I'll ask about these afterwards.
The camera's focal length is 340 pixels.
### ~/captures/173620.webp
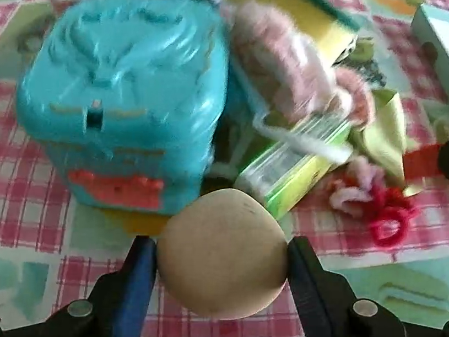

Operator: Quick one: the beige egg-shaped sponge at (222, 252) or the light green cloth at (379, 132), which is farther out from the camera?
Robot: the light green cloth
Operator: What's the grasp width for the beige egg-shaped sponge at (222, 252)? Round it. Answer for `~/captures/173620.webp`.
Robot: 0.05 metres
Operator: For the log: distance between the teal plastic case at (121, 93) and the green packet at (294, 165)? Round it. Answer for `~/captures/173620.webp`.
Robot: 0.08 metres
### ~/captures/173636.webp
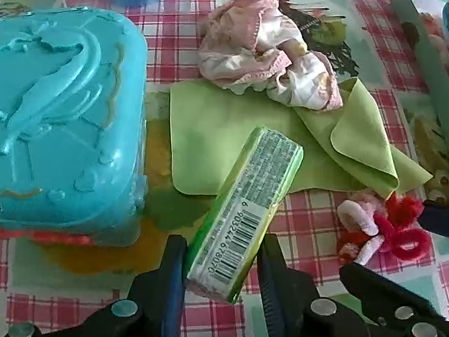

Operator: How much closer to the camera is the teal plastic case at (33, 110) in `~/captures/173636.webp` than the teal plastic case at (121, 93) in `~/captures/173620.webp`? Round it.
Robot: 0.02 metres
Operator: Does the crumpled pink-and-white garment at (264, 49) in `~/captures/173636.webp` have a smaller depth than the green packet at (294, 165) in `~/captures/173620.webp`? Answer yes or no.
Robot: no
